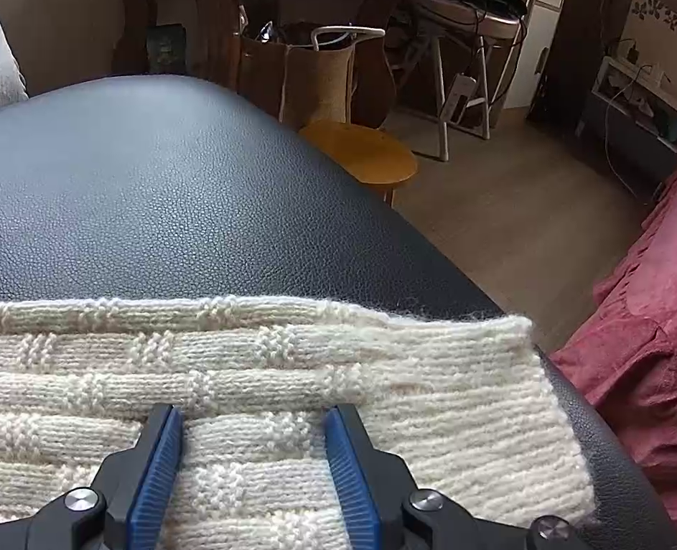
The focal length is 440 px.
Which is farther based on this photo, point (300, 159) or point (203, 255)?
point (300, 159)

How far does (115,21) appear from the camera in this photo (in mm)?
873

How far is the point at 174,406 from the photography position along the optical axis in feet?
0.361

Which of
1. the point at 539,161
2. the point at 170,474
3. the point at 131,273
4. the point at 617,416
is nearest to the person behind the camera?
the point at 170,474

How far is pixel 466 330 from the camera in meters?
0.152

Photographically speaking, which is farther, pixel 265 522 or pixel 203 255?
pixel 203 255

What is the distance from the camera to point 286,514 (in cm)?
10.2

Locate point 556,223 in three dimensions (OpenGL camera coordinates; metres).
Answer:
(0.687, 0.162, -1.252)

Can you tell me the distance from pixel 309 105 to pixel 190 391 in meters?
0.824

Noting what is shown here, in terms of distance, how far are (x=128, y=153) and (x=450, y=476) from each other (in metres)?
0.214

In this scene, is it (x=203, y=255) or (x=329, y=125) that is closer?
(x=203, y=255)

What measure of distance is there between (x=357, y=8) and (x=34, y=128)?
0.922m

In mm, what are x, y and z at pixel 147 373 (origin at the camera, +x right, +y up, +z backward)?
(-56, -29, -119)

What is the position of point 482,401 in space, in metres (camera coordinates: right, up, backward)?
(0.048, -0.040, -0.135)

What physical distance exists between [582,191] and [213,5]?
140.7cm

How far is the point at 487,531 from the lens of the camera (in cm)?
7.4

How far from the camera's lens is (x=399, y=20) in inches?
43.20

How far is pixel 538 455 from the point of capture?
0.124 metres

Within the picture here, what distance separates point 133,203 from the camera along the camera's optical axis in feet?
0.601

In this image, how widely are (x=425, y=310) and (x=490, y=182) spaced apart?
1268 mm

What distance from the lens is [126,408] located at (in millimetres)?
111

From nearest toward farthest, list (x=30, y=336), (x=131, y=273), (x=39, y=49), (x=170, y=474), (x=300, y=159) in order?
1. (x=170, y=474)
2. (x=30, y=336)
3. (x=131, y=273)
4. (x=300, y=159)
5. (x=39, y=49)

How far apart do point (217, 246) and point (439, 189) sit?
112.5 cm
